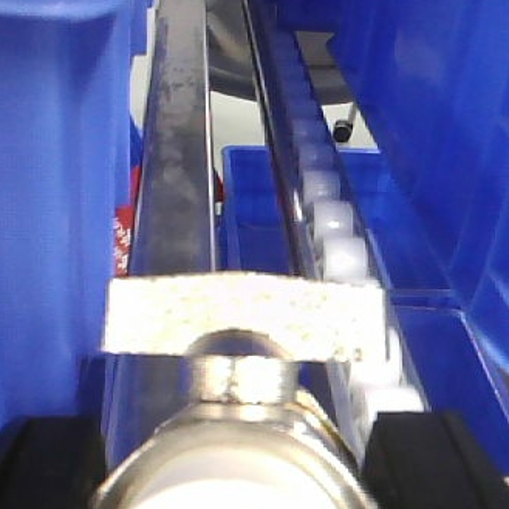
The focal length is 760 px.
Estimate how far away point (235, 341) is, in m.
0.108
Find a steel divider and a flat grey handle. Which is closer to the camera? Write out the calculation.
Steel divider: pixel (170, 141), depth: about 41.7 cm
Flat grey handle: pixel (243, 321), depth: about 11.0 cm
Compare the depths: 11.0 < 41.7
Closer: flat grey handle
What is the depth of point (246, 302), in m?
0.112
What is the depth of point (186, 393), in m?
0.111
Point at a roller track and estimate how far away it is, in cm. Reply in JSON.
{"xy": [341, 240], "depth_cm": 39.9}
